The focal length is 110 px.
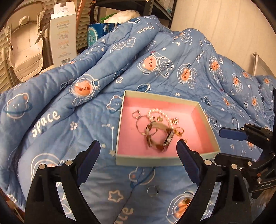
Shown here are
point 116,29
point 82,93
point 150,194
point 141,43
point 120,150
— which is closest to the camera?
point 150,194

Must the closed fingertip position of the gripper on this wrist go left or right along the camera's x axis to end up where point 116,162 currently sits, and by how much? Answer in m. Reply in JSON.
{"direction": "left", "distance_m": 0.033}

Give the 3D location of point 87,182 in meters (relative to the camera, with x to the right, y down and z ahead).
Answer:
(-0.077, 0.108, 0.121)

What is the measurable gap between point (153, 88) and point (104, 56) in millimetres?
186

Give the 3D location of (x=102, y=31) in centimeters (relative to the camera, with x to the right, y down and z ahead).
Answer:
(-15.4, -34.6, 34.3)

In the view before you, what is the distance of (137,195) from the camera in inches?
5.03

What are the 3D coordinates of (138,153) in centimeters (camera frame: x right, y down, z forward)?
(0.1, 7.8, 18.4)

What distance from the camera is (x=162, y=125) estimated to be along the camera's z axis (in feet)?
0.73

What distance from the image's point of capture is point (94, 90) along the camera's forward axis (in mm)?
234

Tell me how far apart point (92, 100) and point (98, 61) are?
0.14 meters

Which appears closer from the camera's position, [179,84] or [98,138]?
[98,138]

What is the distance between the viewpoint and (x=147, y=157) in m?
0.13

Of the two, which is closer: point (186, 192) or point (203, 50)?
point (186, 192)

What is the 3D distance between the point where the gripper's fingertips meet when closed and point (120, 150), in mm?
70

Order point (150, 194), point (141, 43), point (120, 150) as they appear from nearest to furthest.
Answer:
point (150, 194)
point (120, 150)
point (141, 43)

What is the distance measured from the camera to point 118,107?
0.25 meters

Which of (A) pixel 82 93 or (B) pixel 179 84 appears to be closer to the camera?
(A) pixel 82 93

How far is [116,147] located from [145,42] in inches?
12.33

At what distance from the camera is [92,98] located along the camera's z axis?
0.797 feet

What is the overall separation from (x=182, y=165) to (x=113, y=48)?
0.36 metres

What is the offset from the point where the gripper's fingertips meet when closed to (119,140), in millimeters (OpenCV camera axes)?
(-34, 21, 66)

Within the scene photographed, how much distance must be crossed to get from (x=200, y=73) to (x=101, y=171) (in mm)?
462

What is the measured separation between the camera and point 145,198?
12.5 centimetres

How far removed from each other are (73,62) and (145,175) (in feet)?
0.99

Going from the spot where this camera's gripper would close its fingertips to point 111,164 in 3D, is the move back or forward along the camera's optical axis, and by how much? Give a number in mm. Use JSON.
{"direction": "forward", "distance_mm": 26}

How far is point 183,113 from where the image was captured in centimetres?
28.1

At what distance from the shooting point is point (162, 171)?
0.16 m
